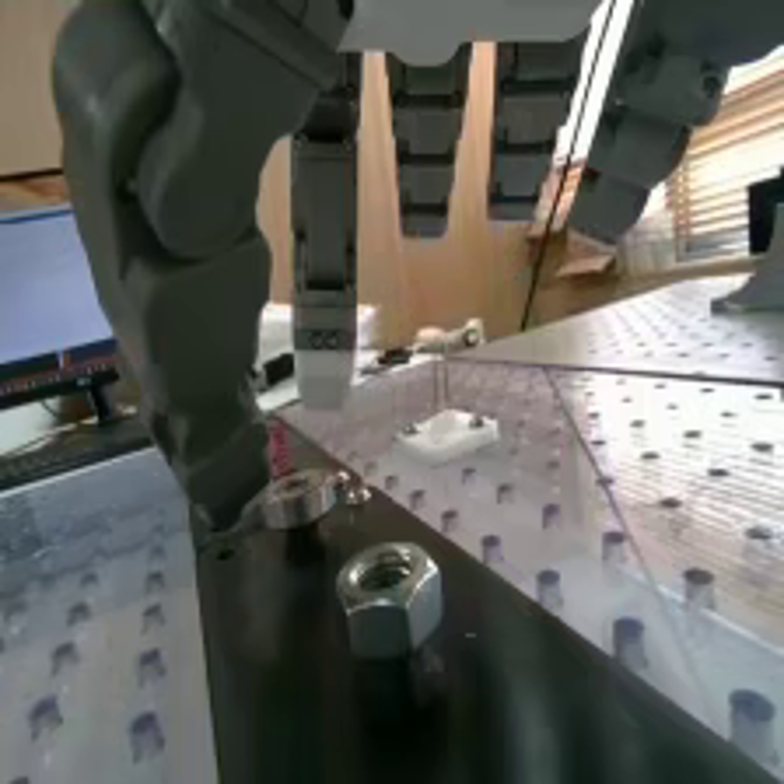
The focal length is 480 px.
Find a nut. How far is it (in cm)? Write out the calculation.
Location: (390, 600)
Edge pixels: (345, 606), (439, 595)
Span in the image = √((439 - 345)² + (606 - 595)²) = 95 px
True span ≈ 1.8 cm
Distance from the camera = focal length · true span / span in the image = 480 · 1.8 / 95 = 9.1 cm
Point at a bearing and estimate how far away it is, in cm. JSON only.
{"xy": [302, 502], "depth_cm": 14.6}
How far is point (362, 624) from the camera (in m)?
0.085
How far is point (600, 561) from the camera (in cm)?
12.8
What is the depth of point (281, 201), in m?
2.475
